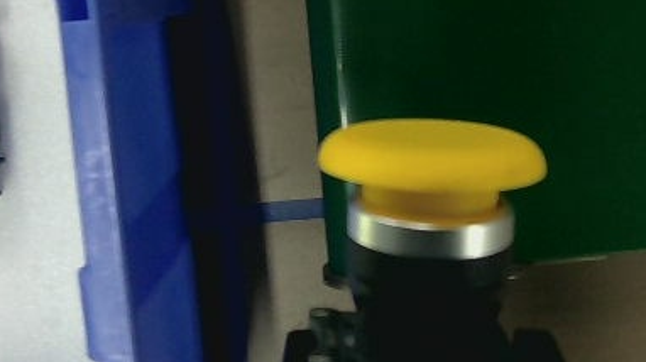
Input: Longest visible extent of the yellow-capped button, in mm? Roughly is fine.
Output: about 43 millimeters
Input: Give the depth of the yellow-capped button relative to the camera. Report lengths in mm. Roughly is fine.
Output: about 144 millimeters
